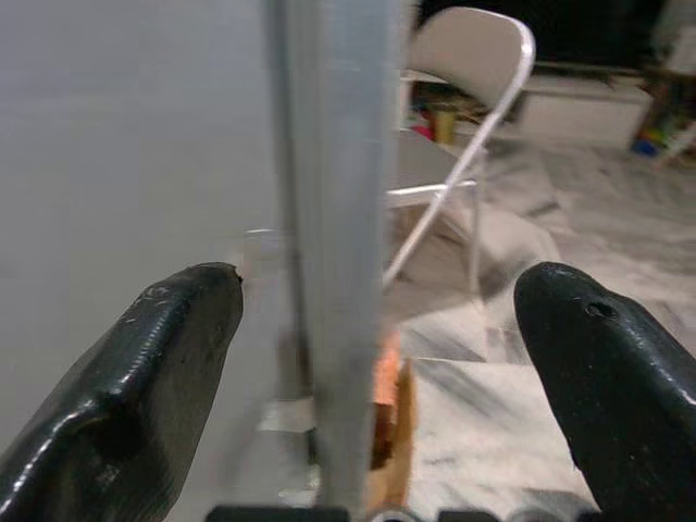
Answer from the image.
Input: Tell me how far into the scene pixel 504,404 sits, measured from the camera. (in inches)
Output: 41.8 inches
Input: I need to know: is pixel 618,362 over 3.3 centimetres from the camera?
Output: yes
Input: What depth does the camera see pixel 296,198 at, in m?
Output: 0.186 metres
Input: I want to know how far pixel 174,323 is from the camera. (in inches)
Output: 2.7 inches
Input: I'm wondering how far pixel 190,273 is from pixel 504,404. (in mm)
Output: 1107 millimetres
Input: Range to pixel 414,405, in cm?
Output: 104.3 centimetres
